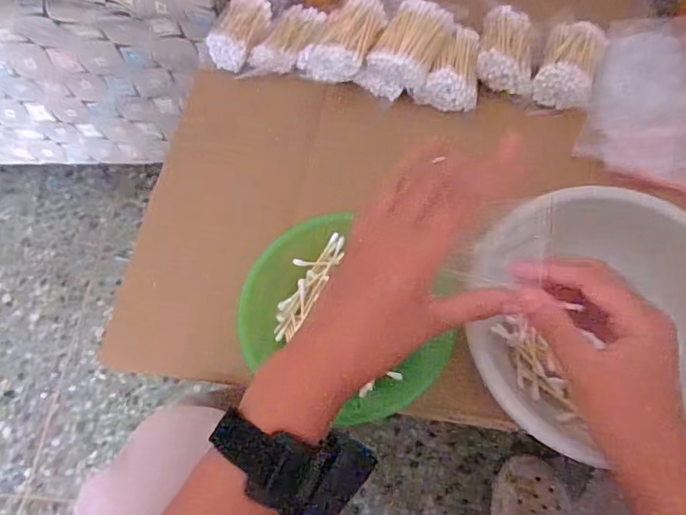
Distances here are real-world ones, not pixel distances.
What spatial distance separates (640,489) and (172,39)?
735mm

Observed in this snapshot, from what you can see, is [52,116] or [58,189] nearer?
[52,116]

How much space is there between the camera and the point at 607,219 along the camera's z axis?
16.52 inches

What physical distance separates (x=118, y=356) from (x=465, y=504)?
2.038ft

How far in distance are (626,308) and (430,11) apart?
325mm

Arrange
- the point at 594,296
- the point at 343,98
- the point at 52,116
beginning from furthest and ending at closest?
the point at 52,116
the point at 343,98
the point at 594,296

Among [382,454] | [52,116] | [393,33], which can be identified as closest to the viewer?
[393,33]

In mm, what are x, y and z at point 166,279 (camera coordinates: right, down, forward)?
(-322, 42, 961)

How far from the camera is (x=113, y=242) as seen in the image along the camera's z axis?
982 mm

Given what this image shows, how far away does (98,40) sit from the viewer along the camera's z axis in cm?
73.4

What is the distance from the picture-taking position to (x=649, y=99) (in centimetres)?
47.3

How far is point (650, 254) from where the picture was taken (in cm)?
39.8

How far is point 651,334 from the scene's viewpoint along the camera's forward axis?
0.921 ft

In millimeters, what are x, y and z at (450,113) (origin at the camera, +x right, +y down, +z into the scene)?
(104, -137, 507)

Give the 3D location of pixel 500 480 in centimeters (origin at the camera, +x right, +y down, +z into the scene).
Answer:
(22.9, 32.4, 74.0)

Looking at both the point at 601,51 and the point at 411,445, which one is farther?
the point at 411,445

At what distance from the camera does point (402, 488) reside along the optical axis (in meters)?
0.776

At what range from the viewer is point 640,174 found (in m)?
0.462

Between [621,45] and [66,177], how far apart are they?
0.995 metres

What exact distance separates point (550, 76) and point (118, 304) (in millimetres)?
780

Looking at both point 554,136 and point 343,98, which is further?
point 343,98

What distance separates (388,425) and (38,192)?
82.6 cm

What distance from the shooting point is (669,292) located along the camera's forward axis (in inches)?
15.25
